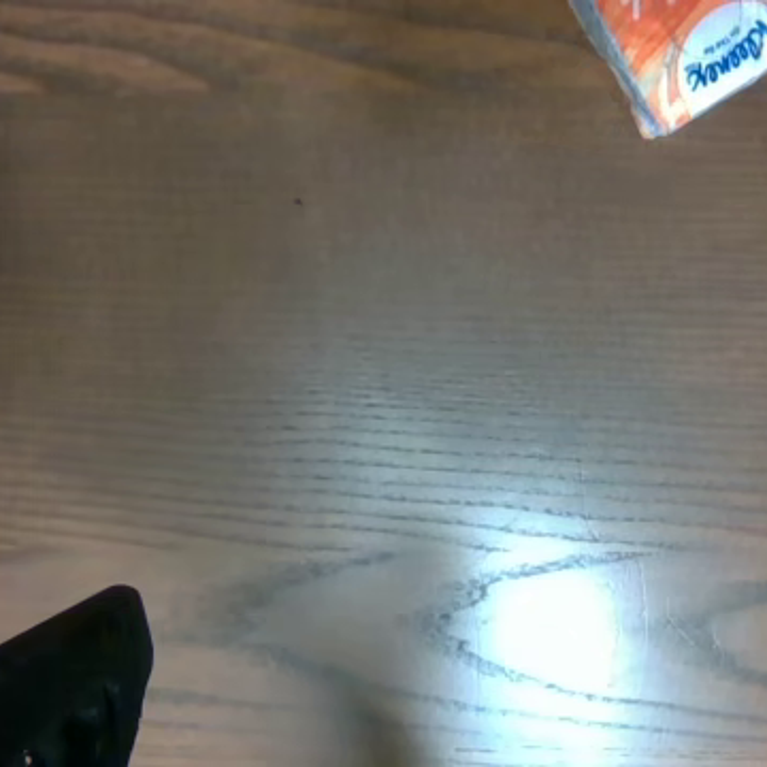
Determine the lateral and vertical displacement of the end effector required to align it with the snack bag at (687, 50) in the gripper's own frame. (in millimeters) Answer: It's 64 millimeters right and 72 millimeters up.
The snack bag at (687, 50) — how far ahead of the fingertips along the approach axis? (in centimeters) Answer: About 16.0 centimeters, forward only.
